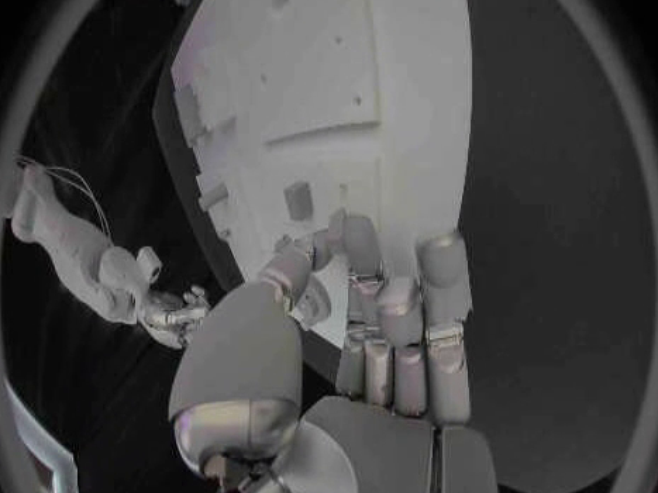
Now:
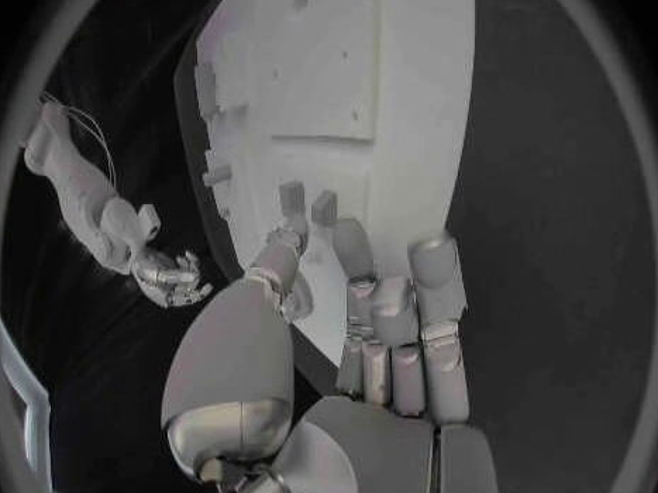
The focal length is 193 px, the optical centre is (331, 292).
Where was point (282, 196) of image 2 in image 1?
[286, 201]
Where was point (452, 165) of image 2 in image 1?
[465, 132]
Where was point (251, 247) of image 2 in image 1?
[257, 262]
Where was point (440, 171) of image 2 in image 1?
[453, 140]
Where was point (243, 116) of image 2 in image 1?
[232, 129]
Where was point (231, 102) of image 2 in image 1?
[218, 118]
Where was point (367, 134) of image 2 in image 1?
[372, 116]
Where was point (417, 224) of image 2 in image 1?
[436, 200]
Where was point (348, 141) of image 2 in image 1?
[352, 129]
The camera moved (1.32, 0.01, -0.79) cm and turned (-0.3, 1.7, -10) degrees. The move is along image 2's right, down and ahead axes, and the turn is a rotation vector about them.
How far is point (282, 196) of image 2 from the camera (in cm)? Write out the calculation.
In image 1: (286, 201)
Lens distortion: too large to triangulate
Depth ≈ 14.5 cm
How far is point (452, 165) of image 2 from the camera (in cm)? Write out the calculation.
In image 1: (465, 132)
Lens distortion: too large to triangulate
Depth ≈ 8.2 cm
